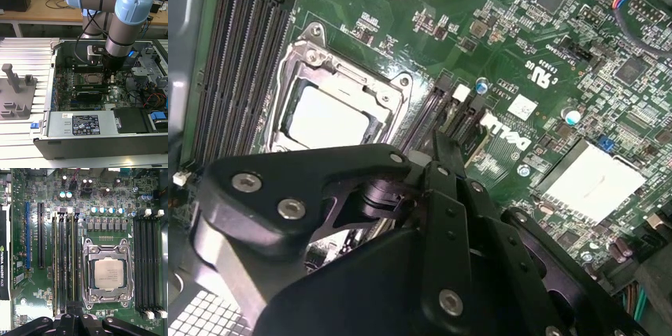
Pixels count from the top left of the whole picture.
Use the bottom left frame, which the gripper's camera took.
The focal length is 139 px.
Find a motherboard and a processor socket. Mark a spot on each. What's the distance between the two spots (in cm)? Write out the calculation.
Motherboard: at (41, 294), depth ≈ 19.5 cm
Processor socket: at (107, 272), depth ≈ 19.8 cm
Offset across the image ≈ 9.9 cm
Depth offset = 19.8 - 19.5 = 0.3 cm
Total distance = sqrt(offset across the image^2 + depth offset^2) = sqrt(9.9^2 + 0.3^2) = 9.9 cm
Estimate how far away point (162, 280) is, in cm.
21.4
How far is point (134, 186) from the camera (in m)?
0.215
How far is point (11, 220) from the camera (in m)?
0.126
